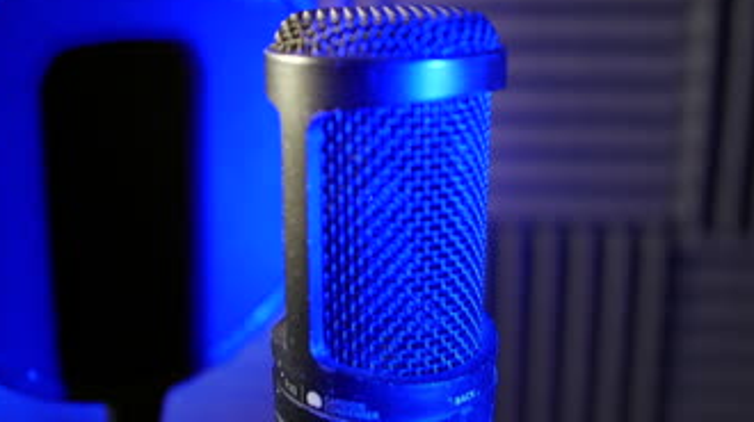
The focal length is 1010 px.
Question: ok so the microphone mesh grille seen at (403, 233) and the pop filter seen at (92, 156), which one is further away from the camera in this shot
Format: JSON
Answer: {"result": "pop filter"}

Question: Which is closer to where the photo was taken from, the point at (734, 174) or the microphone head seen at (387, 33)? Format: JSON
Answer: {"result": "microphone head seen at (387, 33)"}

Question: Is it the point at (586, 206) or the point at (202, 242) that's closer to the camera? Format: JSON
Answer: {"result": "point at (202, 242)"}

Question: How much is the distance from the microphone mesh grille seen at (403, 233) to the pop filter seen at (92, 156)? Answer in centimetres. Format: JSON
Answer: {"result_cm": 11.5}

Question: Distance of the point at (654, 106) from camera < 70 cm? Format: JSON
Answer: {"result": true}

Question: Say how far the point at (586, 206) is from the microphone head seen at (387, 33). Answer in centimetres. Format: JSON
Answer: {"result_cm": 19.6}

